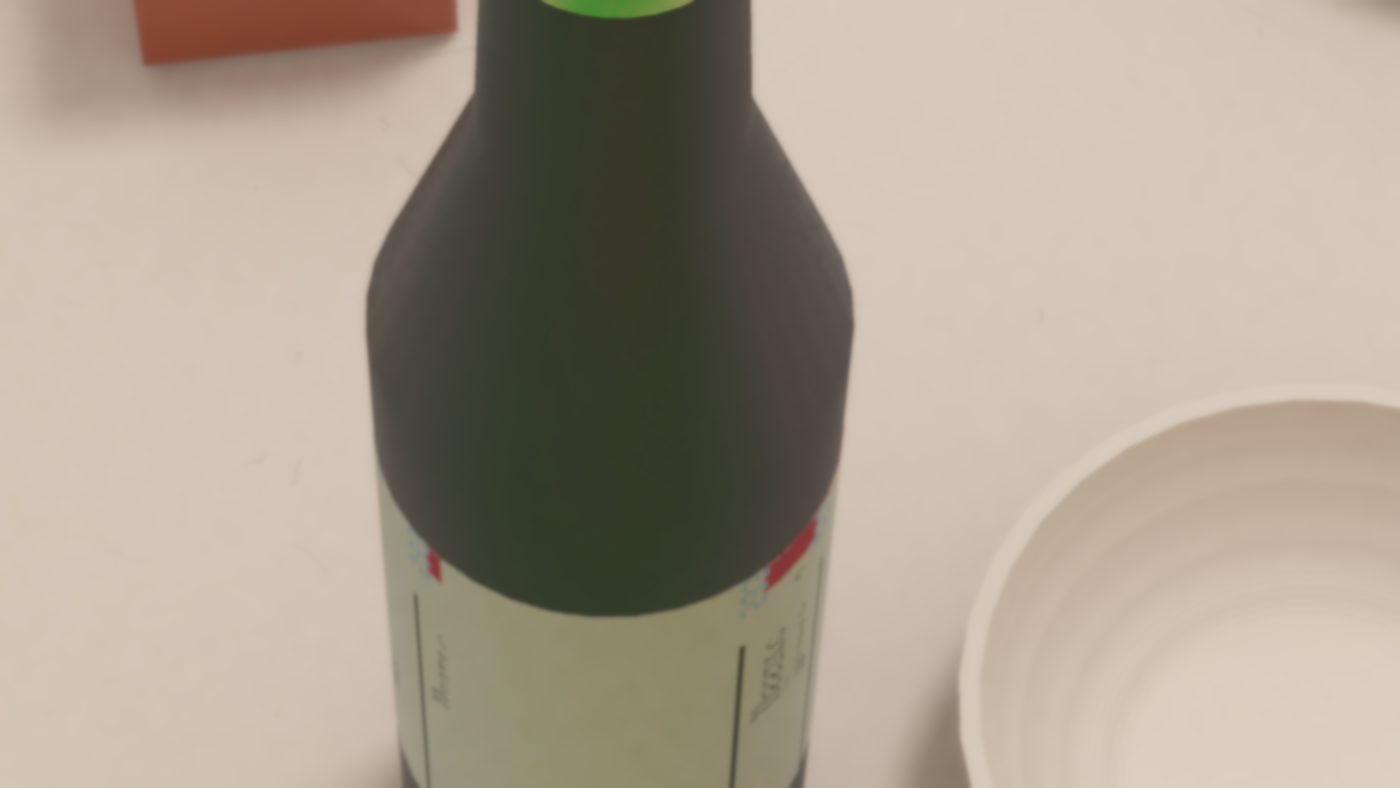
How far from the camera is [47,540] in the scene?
0.607 m

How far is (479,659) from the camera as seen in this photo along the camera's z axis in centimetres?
48.8

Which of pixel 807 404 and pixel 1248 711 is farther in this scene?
pixel 1248 711

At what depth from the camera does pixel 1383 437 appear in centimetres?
59.6

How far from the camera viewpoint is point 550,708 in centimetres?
49.1

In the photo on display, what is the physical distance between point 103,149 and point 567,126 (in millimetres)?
253

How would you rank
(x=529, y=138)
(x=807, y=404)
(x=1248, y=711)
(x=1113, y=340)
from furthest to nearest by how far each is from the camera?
(x=1113, y=340), (x=1248, y=711), (x=807, y=404), (x=529, y=138)

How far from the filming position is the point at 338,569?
605 millimetres

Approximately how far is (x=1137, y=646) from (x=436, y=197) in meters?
0.191

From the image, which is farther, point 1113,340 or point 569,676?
point 1113,340

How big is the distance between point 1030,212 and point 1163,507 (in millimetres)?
73

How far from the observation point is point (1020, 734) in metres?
0.574

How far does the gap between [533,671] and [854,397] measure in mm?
153

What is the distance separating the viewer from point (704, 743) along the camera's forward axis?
504mm

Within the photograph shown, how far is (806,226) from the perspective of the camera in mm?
451

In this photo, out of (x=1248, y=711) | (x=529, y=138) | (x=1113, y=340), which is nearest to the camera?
(x=529, y=138)

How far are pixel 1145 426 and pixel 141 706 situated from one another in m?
0.161

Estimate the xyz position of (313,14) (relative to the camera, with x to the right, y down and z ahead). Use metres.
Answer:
(-0.066, -0.065, 0.652)

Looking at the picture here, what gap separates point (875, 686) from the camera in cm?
59.7

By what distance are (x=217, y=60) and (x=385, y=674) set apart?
125 millimetres

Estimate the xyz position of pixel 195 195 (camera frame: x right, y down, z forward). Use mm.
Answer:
(-85, -33, 644)

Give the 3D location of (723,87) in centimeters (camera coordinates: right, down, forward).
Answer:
(0.3, -3.3, 41.4)

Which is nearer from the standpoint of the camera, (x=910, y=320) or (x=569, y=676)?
(x=569, y=676)
